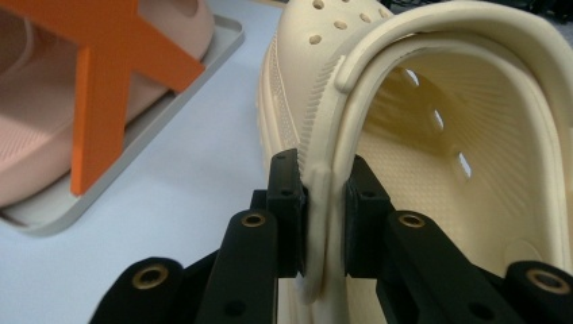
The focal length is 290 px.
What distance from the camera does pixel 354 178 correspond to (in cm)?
8.5

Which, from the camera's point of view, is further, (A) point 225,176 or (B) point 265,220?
(A) point 225,176

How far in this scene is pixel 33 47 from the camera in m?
0.215

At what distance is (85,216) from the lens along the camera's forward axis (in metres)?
0.189

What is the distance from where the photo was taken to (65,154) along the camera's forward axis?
0.609ft

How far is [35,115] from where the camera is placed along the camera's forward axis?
186 mm

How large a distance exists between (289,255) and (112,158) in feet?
0.550

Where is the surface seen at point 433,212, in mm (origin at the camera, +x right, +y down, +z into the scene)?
(79, 27, 157)

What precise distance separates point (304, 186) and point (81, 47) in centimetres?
14.5

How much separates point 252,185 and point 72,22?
0.133 meters

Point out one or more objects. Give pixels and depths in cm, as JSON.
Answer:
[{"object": "cream clog", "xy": [433, 135], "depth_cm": 16.8}]

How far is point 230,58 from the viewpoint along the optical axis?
29.1cm

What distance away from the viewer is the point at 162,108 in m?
0.243

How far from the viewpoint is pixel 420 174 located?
16.8cm

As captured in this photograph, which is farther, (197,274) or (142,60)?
(142,60)

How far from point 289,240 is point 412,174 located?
0.117 m

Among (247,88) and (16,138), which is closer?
(16,138)

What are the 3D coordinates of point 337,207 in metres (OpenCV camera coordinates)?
(0.015, 0.013, 0.086)
